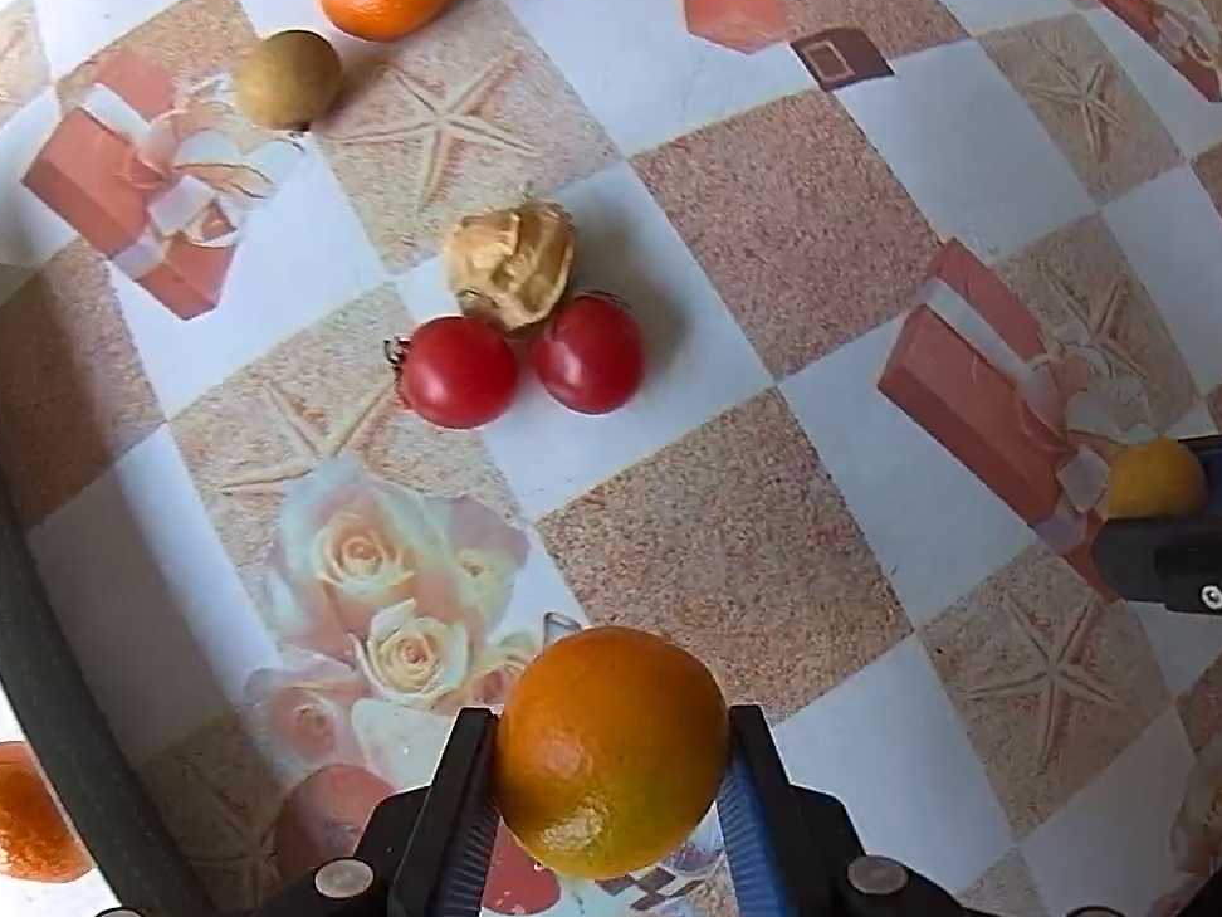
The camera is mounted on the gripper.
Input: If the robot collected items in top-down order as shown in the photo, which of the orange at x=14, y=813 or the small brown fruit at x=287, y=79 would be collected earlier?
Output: The small brown fruit.
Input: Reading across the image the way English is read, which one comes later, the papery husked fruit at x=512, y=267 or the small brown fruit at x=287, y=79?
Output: The papery husked fruit.
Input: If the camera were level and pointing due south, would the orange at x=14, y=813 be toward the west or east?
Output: East.
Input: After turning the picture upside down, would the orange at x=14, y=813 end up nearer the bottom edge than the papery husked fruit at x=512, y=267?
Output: No.
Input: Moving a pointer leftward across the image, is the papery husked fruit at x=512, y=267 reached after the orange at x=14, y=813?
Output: No.
